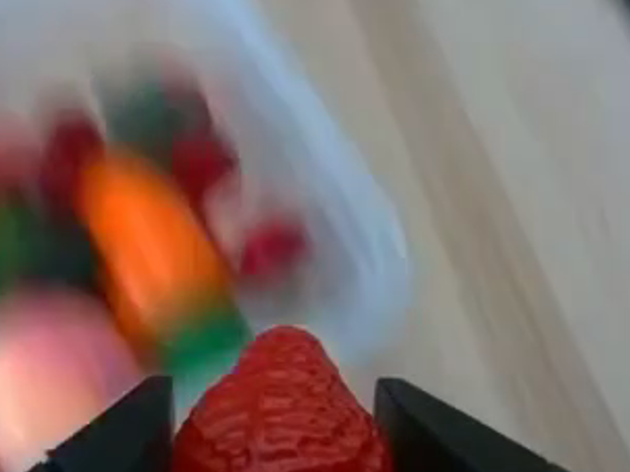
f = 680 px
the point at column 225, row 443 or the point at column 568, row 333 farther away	the point at column 568, row 333
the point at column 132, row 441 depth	76 mm
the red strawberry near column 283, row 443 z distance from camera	80 mm
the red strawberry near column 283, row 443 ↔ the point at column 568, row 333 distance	166 mm
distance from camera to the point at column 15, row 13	287 mm
